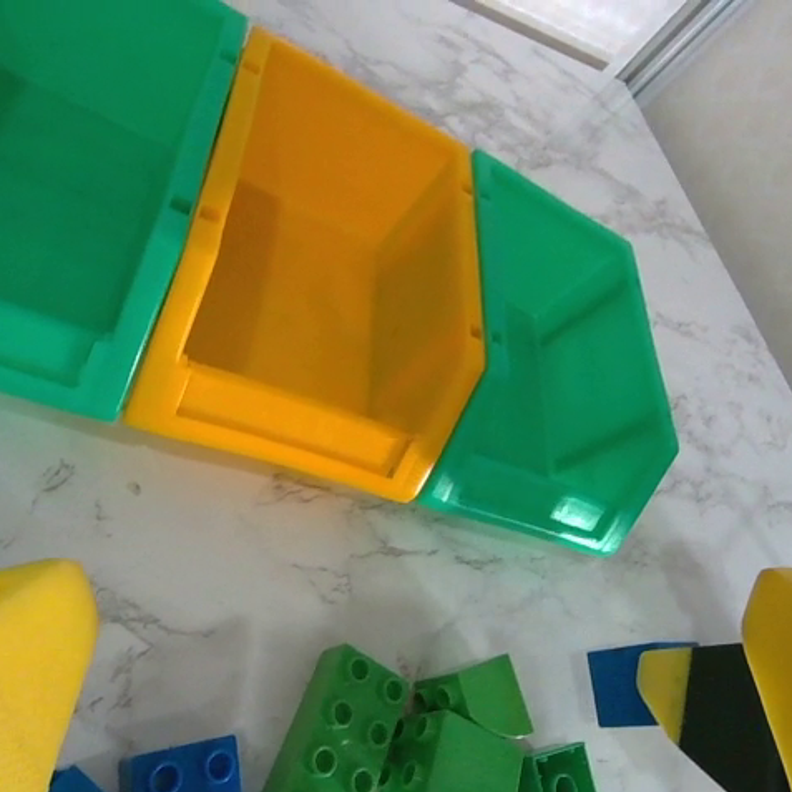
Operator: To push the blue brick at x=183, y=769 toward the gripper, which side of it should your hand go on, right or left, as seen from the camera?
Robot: left
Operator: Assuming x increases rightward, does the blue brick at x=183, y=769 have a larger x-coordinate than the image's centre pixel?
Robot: no
